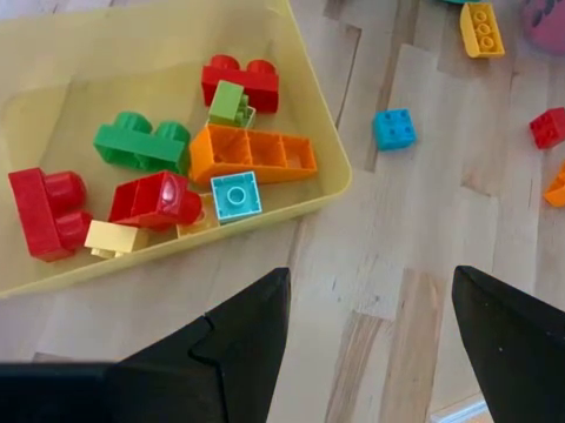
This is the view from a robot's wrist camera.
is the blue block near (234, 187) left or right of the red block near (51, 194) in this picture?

right

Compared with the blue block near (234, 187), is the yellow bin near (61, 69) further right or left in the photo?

left

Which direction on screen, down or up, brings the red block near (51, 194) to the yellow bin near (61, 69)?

up

